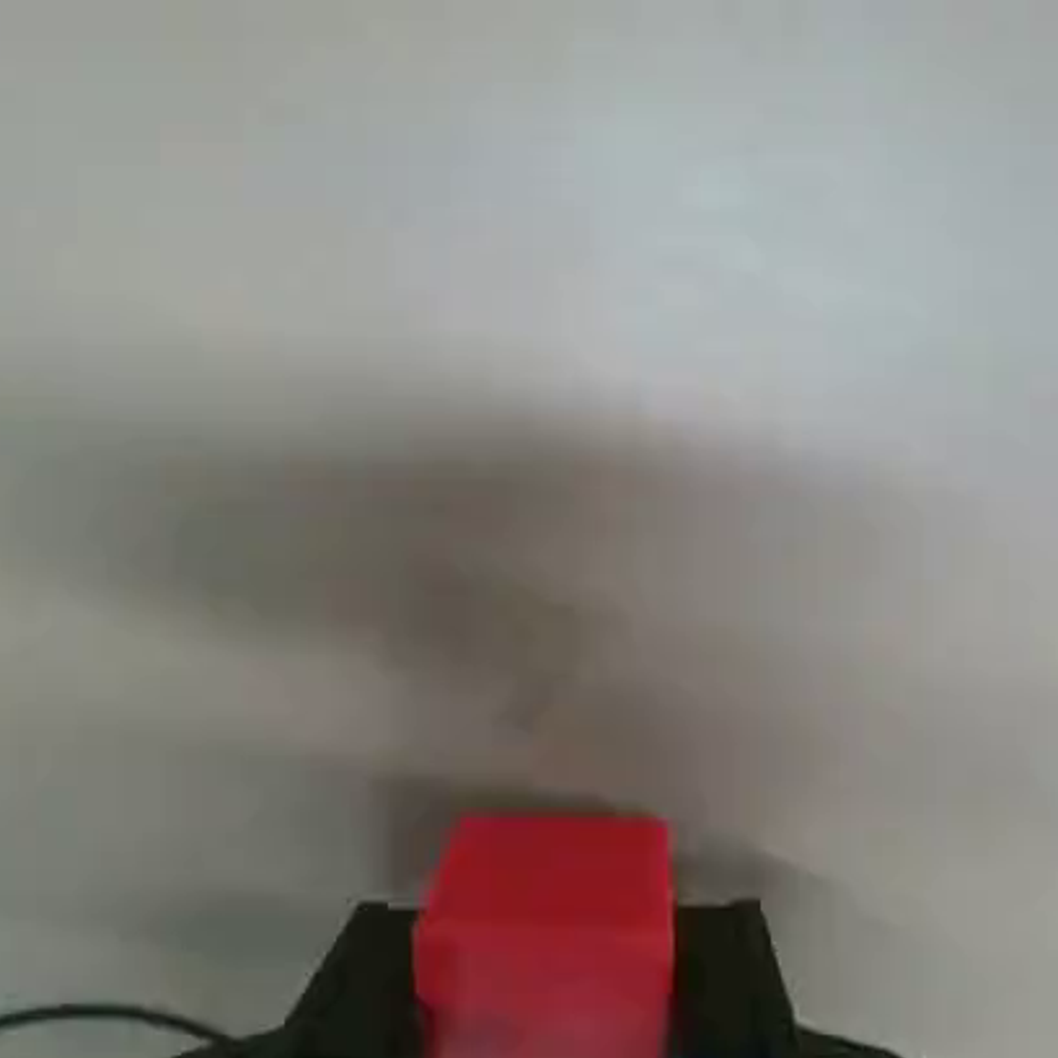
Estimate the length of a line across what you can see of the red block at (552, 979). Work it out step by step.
True span ≈ 3.1 cm
Edges: (417, 979), (671, 979)
Span in the image = 671 - 417 = 254 px
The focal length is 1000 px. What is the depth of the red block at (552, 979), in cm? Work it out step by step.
Distance = focal length × true span / span in the image = 1000 × 3.1 / 254 = 12.2 cm
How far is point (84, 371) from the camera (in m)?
0.15
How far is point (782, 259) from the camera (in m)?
0.15
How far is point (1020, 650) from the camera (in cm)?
16.6
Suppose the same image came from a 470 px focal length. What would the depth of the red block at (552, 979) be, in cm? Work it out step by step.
Distance = focal length × true span / span in the image = 470 × 3.1 / 254 = 5.7 cm
